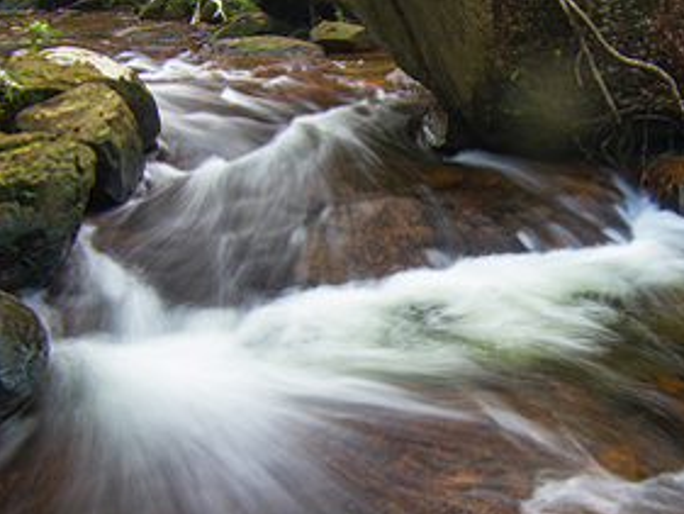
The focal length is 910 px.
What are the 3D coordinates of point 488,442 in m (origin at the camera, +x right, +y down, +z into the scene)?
(0.62, 0.78, 3.78)

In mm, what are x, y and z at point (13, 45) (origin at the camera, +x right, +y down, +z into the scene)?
(-4322, -2814, 13603)

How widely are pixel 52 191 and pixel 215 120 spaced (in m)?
3.28

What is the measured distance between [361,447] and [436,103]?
178 inches

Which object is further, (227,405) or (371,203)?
(371,203)

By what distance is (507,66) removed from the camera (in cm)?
634

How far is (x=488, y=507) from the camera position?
130 inches

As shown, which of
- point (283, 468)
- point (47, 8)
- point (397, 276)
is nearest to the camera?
point (283, 468)

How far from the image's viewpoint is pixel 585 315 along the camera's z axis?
5.07 m

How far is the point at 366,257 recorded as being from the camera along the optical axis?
596cm

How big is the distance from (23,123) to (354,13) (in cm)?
268

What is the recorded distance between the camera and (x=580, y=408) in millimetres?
3971

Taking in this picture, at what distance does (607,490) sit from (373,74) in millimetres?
8024

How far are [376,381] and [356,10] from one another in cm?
392

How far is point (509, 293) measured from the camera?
545 centimetres

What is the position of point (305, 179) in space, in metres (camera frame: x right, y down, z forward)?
(-0.24, -0.57, 7.13)

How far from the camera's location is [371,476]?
364cm

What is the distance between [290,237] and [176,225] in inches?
32.4

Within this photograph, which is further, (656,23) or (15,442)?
(656,23)

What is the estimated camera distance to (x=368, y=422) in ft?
13.4

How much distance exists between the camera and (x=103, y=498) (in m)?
3.73

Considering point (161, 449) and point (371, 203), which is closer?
point (161, 449)

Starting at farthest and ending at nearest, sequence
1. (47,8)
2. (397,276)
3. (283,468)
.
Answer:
(47,8), (397,276), (283,468)
